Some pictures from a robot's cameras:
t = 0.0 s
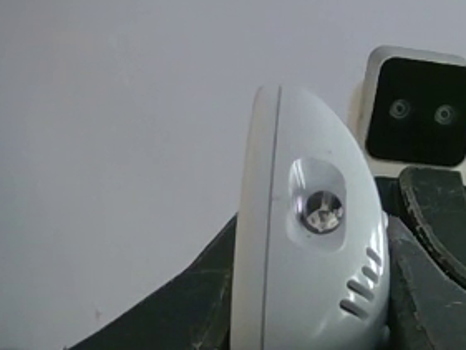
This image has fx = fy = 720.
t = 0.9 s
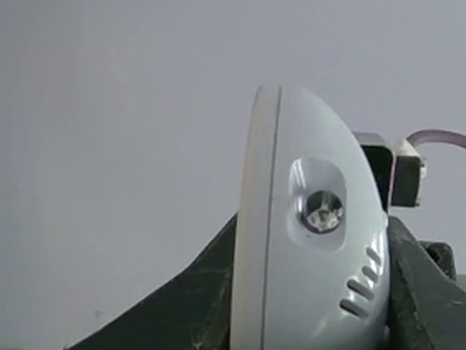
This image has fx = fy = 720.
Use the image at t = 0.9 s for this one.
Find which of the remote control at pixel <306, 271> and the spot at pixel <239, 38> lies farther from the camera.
the spot at pixel <239, 38>

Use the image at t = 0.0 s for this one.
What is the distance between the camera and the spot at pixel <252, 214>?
roughly 0.095 m

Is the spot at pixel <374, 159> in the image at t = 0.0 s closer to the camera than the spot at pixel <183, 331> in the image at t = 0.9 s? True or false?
false

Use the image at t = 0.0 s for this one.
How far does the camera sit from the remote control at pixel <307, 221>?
roughly 0.094 m

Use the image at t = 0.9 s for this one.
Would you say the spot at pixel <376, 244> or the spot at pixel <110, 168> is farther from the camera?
the spot at pixel <110, 168>

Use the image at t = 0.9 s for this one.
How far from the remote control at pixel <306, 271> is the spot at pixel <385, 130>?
roughly 0.772 m

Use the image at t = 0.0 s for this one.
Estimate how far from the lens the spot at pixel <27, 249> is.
roughly 0.845 m

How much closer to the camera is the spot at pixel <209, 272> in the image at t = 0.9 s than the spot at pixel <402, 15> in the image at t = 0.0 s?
0.722 m

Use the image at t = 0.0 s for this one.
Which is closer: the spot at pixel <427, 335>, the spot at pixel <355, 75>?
the spot at pixel <427, 335>

